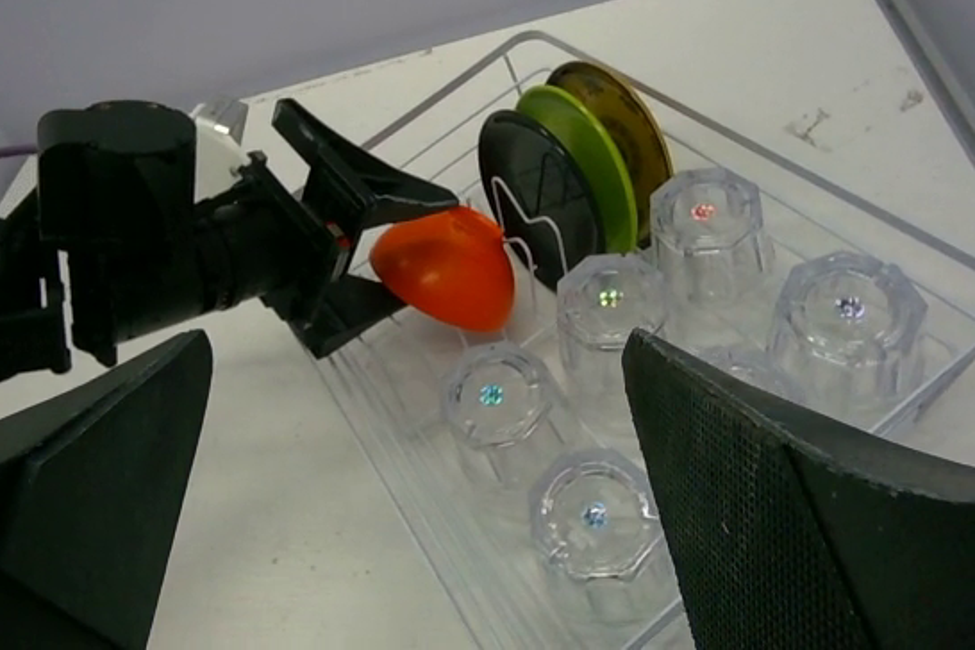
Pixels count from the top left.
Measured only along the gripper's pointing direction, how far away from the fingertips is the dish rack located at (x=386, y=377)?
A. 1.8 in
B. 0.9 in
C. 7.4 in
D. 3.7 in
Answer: C
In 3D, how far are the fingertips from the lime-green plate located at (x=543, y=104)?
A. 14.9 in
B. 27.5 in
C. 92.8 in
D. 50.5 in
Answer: A
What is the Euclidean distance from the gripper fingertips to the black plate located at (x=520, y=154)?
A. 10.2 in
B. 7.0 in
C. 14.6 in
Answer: C
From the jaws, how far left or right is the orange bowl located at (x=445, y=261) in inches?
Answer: 0.8 in to the right.
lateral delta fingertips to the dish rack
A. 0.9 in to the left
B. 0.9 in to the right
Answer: A
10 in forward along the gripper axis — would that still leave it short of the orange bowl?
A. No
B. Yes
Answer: A
